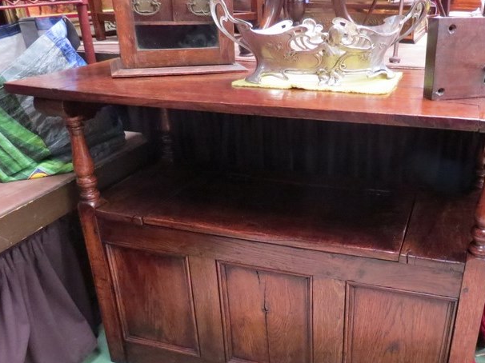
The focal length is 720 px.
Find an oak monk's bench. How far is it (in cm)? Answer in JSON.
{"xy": [302, 239], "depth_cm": 142.3}
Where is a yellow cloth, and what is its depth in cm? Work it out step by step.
Location: (313, 83)
Opposite edges: (231, 83), (396, 85)
Size in pixels = sqrt((396 - 231)^2 + (85 - 83)^2) = 165 px
Physical size: about 31.7 cm
Depth = focal length * physical size / size in pixels = 720 * 31.7 / 165 = 138.3 cm
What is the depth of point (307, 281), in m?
1.47
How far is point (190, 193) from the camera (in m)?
1.63
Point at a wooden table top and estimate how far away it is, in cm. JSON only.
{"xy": [310, 105], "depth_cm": 126.7}
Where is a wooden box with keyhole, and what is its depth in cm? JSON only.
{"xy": [478, 56], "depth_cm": 126.4}
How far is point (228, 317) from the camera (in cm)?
158.5
